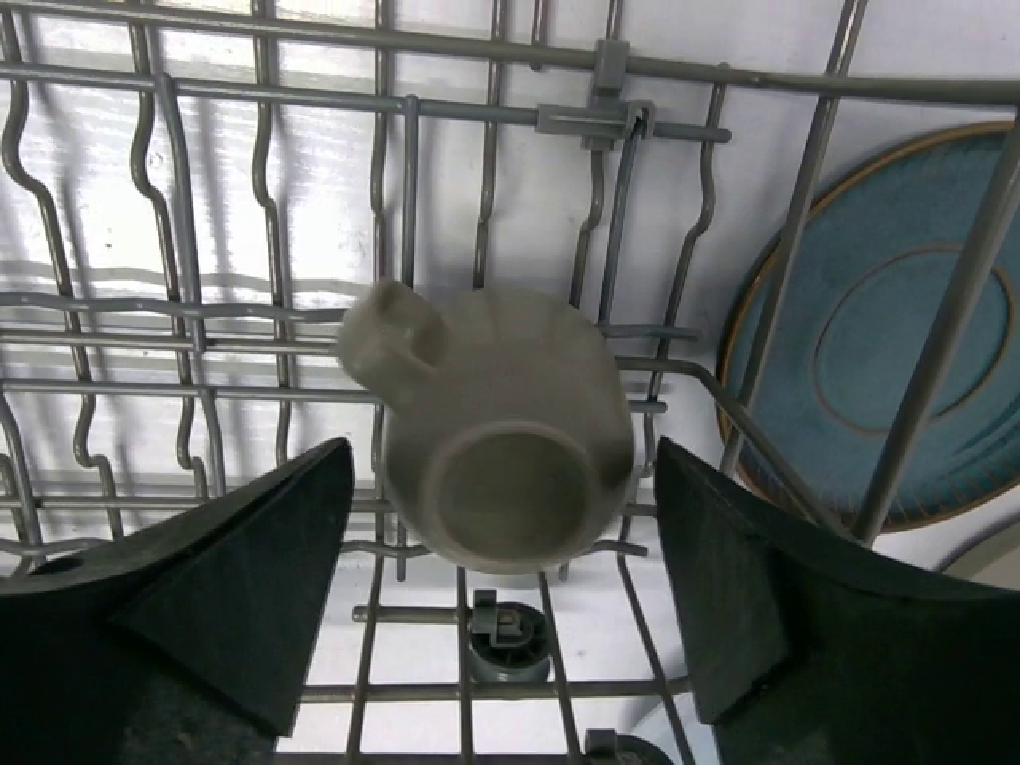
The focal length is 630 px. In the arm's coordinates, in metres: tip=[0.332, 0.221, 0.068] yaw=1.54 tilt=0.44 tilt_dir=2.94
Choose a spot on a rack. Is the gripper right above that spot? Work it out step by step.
Rack: at (614, 123)
Going straight down, the gripper lands at: (500, 457)
Error right in the picture ≈ 0.034 m
Error up in the picture ≈ 0.071 m
Picture right, in the arm's axes = (cos(yaw), sin(yaw)) = (cos(1.54), sin(1.54)) = (0.031, 1.000)
Picture up, in the arm's axes = (-sin(yaw), cos(yaw)) = (-1.000, 0.031)
Move = error right × picture right + error up × picture up = 0.034 × (0.031, 1.000) + 0.071 × (-1.000, 0.031) = (-0.070, 0.036) m
New position = tip + move = (0.332, 0.221) + (-0.070, 0.036) = (0.262, 0.257) m
Distance to move = √((-0.070)² + 0.036²) = 0.079 m
Lined up (within 0.02 m)? 0.079 ≥ 0.02, so no
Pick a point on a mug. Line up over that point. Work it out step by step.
Mug: at (507, 442)
Going straight down, the gripper lands at: (500, 457)
Error right in the picture ≈ 0.001 m
Error up in the picture ≈ 0.012 m
Picture right, in the arm's axes = (cos(yaw), sin(yaw)) = (cos(1.54), sin(1.54)) = (0.031, 1.000)
Picture up, in the arm's axes = (-sin(yaw), cos(yaw)) = (-1.000, 0.031)
Move = error right × picture right + error up × picture up = 0.001 × (0.031, 1.000) + 0.012 × (-1.000, 0.031) = (-0.012, 0.001) m
New position = tip + move = (0.332, 0.221) + (-0.012, 0.001) = (0.320, 0.222) m
Distance to move = √((-0.012)² + 0.001²) = 0.012 m
Lined up before moving (within 0.02 m)? 0.012 < 0.02, so yes
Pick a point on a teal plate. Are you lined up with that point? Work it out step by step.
Teal plate: at (886, 231)
Going straight down, the gripper lands at: (500, 457)
Error right in the picture ≈ 0.119 m
Error up in the picture ≈ 0.040 m
Picture right, in the arm's axes = (cos(yaw), sin(yaw)) = (cos(1.54), sin(1.54)) = (0.031, 1.000)
Picture up, in the arm's axes = (-sin(yaw), cos(yaw)) = (-1.000, 0.031)
Move = error right × picture right + error up × picture up = 0.119 × (0.031, 1.000) + 0.040 × (-1.000, 0.031) = (-0.036, 0.120) m
New position = tip + move = (0.332, 0.221) + (-0.036, 0.120) = (0.296, 0.341) m
Distance to move = √((-0.036)² + 0.120²) = 0.125 m
Lined up (within 0.02 m)? 0.125 ≥ 0.02, so no
